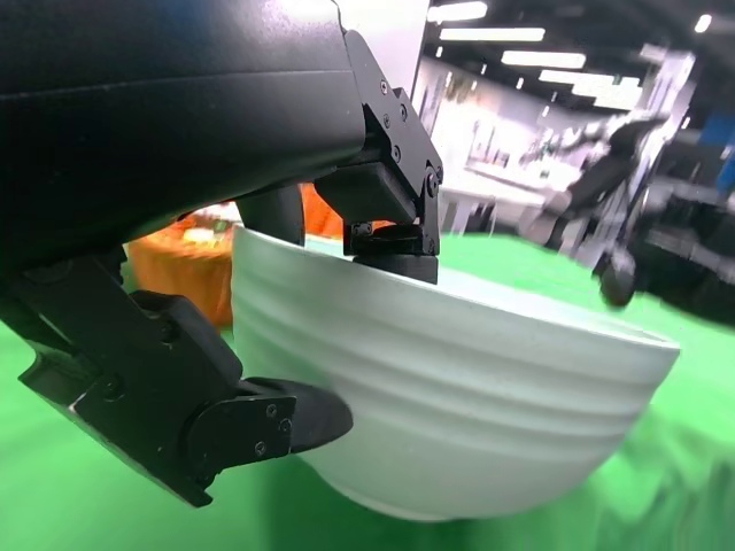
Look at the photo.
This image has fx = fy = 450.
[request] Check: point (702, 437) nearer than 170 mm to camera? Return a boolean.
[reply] False
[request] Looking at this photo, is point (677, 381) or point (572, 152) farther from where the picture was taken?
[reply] Farther: point (572, 152)
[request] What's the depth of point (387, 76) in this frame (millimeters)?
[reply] Around 1532 mm.
